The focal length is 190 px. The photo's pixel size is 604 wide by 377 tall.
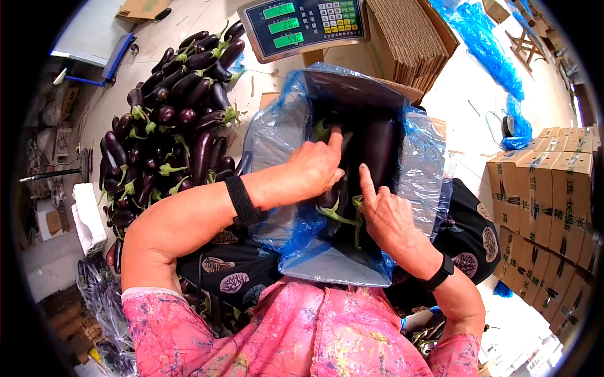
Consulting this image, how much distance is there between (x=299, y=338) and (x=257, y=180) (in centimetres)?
20.4

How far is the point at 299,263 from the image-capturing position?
0.984 ft

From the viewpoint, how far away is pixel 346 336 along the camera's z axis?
19.7 cm

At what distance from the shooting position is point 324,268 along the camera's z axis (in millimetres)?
292

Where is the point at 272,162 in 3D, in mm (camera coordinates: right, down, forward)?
(-67, -58, 336)

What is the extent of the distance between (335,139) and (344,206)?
14.5 centimetres

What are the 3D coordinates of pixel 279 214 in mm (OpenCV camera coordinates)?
(-55, 35, 340)

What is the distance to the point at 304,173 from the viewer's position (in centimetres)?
24.7

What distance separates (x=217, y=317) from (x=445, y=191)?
0.962 m

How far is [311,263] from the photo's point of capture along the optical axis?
1.003ft

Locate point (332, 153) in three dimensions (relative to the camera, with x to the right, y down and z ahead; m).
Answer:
(0.033, -0.061, 0.282)

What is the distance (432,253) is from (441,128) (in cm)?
22.2

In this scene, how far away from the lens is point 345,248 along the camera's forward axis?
39.0 centimetres

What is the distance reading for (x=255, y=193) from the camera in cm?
21.2

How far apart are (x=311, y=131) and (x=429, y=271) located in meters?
0.315

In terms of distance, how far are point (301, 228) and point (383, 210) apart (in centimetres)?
17.3

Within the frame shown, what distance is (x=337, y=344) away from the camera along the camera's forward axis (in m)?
0.186

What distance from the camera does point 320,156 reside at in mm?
272
